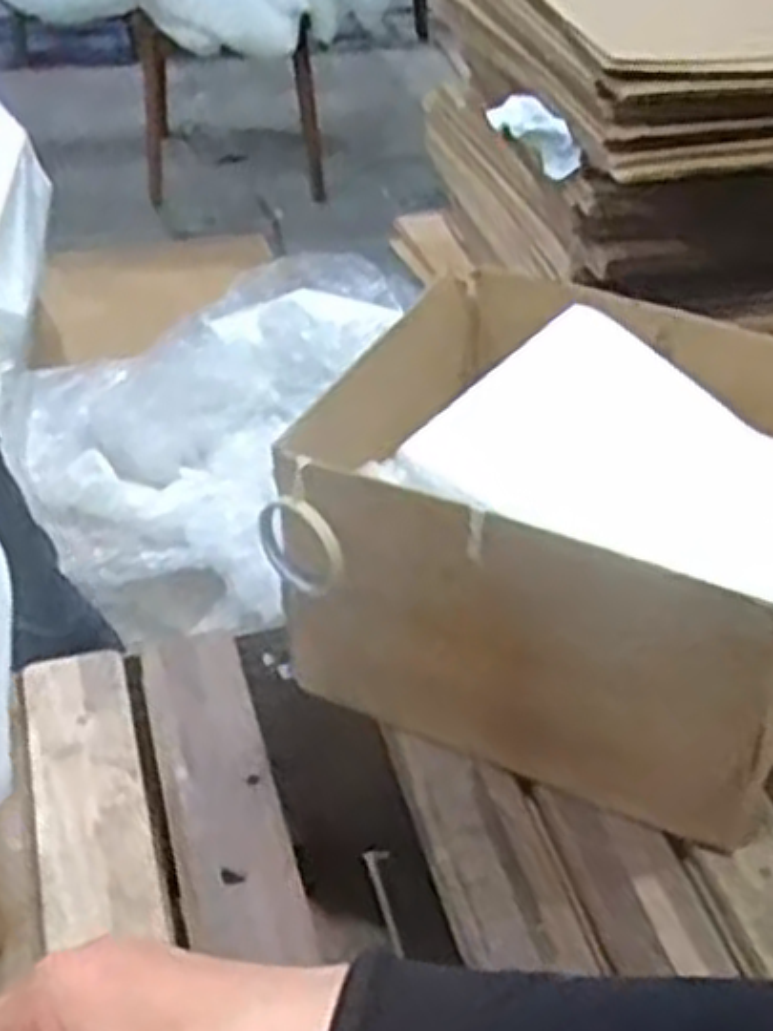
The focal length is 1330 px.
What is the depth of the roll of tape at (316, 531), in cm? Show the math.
Edge pixels: (268, 502), (329, 589)
Physical span: about 8.7 cm
Apparent span = sqrt((329 - 268)^2 + (589 - 502)^2) = 106 px
Depth = focal length * physical span / apparent span = 1330 * 8.7 / 106 = 109.2 cm
